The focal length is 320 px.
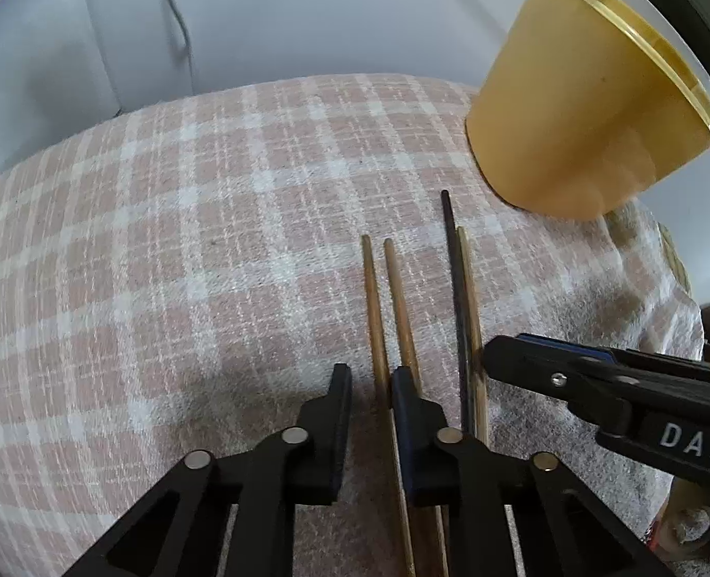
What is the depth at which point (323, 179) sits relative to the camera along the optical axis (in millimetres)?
136

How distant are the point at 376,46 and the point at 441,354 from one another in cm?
29.5

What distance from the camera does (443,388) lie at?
0.12 m

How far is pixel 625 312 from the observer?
146 mm

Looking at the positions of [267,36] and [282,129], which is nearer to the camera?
[282,129]

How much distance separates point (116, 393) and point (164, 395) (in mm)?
23

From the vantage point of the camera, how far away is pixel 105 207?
11.2 centimetres

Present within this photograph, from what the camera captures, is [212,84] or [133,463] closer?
[133,463]

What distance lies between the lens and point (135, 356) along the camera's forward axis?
0.320ft

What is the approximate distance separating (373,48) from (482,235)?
24.3cm

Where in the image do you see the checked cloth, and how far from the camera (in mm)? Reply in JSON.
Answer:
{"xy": [187, 279], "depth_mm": 111}

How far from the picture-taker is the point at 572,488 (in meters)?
0.05

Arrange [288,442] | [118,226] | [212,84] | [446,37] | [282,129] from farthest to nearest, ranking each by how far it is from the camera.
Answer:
[212,84]
[446,37]
[282,129]
[118,226]
[288,442]

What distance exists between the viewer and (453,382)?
11.6cm

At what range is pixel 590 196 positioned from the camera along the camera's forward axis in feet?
0.46

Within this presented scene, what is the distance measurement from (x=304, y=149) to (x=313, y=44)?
8.43 inches

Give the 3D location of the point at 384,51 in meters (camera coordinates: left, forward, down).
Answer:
(-0.026, 0.250, -0.237)

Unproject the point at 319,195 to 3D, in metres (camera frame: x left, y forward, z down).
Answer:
(0.016, 0.133, -0.041)
